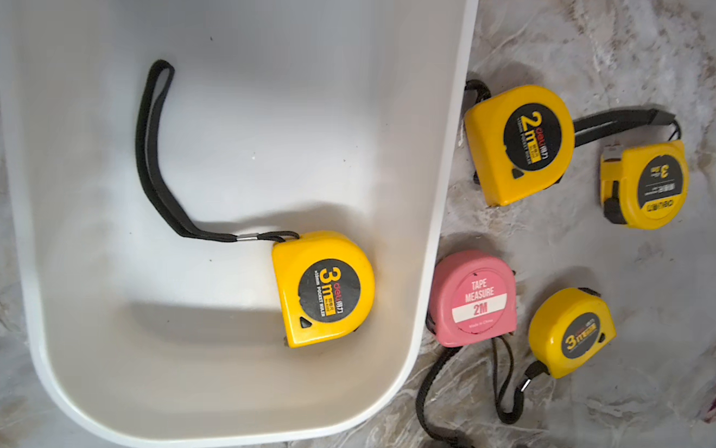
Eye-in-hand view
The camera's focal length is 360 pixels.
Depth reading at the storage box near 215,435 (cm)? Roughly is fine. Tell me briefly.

Roughly 16 centimeters.

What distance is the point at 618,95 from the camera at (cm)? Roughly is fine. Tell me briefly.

Around 27 centimeters.

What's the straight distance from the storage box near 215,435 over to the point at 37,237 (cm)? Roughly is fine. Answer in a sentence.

My estimate is 11 centimeters.

